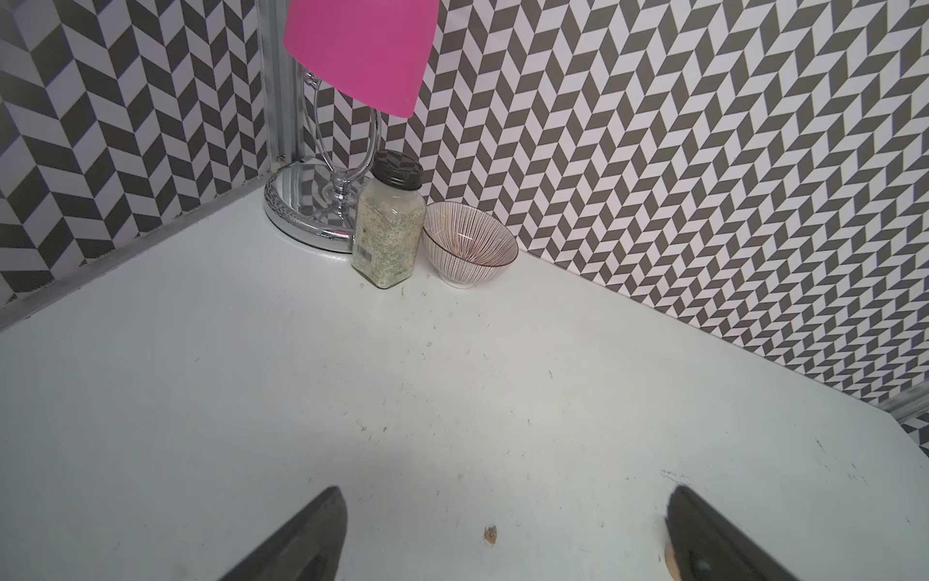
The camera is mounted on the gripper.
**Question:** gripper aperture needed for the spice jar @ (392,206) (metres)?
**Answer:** 0.058 m

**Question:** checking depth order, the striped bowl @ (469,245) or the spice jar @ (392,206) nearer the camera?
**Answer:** the spice jar

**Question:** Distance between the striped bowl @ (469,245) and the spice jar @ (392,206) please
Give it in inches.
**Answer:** 5.6 in

